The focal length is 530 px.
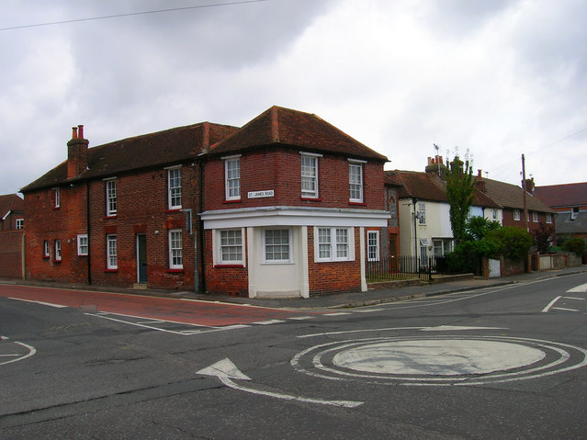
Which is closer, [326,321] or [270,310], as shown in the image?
[326,321]

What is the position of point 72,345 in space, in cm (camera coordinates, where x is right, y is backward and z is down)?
(-452, -1087, 257)

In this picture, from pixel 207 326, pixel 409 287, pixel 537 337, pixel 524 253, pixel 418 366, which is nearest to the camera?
pixel 418 366

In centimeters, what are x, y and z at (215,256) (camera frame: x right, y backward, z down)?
(-332, -2262, 156)

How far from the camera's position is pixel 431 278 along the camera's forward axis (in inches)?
1101

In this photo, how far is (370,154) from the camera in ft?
80.5

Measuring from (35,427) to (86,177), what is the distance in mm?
25134

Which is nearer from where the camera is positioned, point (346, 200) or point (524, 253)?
point (346, 200)

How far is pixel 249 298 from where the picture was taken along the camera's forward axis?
69.4 feet

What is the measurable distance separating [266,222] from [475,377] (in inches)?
563

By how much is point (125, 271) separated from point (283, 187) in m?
10.7

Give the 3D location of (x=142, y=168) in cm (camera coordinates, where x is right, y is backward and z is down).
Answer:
(-735, -2598, -251)

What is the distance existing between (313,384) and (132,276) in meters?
21.1

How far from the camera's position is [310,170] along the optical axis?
2222cm

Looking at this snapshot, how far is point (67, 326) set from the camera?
13839 millimetres

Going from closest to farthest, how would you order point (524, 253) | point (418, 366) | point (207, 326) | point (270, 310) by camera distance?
point (418, 366) < point (207, 326) < point (270, 310) < point (524, 253)

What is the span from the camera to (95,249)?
28663 millimetres

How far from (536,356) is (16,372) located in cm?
826

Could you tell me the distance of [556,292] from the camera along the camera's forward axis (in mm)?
22103

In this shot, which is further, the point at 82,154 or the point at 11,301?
the point at 82,154

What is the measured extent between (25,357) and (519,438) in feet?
27.8

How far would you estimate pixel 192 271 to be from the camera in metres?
23.6

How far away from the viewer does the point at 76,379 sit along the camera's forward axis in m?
7.72
